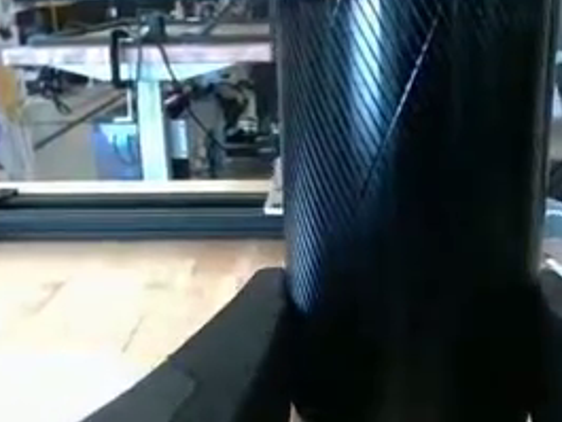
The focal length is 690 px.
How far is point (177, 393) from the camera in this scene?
2.69 inches

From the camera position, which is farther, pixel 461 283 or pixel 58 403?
pixel 58 403

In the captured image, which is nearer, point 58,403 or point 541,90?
point 541,90

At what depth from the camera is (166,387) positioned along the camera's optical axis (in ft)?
0.230

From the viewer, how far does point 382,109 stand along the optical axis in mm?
81

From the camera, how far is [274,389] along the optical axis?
7.5 cm

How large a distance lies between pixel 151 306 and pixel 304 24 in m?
0.404

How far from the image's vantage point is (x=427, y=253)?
84 mm

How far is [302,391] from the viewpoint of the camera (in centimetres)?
9.7

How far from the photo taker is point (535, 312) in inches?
3.52

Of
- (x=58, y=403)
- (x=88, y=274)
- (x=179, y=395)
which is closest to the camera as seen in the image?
(x=179, y=395)

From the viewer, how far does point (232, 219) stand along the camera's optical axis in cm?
58.1

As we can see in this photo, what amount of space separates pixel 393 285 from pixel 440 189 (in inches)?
0.53

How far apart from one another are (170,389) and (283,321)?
0.022 m

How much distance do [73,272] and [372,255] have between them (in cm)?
47.7

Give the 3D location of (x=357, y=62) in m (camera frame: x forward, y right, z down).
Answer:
(0.081, 0.009, -0.018)

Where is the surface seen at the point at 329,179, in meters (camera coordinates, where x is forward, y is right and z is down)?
(0.087, 0.006, -0.004)

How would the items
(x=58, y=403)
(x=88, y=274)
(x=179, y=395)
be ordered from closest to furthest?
(x=179, y=395) → (x=58, y=403) → (x=88, y=274)

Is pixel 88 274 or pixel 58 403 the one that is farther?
pixel 88 274

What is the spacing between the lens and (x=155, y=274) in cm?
51.9

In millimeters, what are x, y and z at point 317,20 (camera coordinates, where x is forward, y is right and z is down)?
(83, 5, -23)
